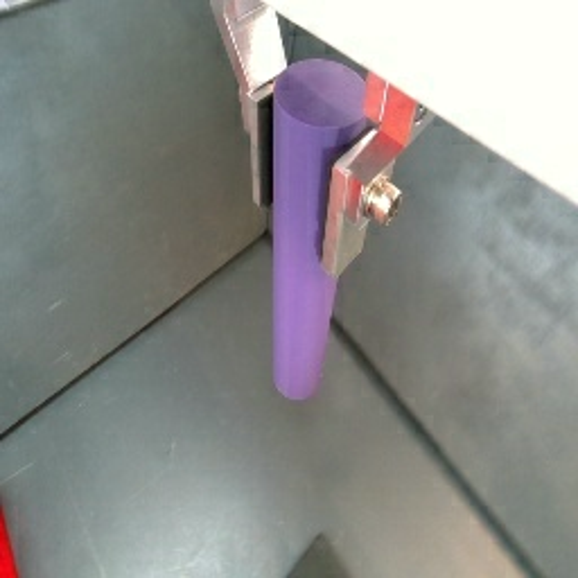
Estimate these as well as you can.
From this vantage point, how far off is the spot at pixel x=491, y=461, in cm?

Depth: 28.4 centimetres.

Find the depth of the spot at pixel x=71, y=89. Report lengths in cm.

It's about 28.5 centimetres away.

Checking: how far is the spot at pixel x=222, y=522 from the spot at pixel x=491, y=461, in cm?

approx 21.9 centimetres

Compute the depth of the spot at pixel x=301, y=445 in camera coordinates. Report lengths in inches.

Looks like 12.0 inches.

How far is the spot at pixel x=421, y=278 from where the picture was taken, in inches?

12.3 inches from the camera.

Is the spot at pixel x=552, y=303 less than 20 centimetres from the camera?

Nope.

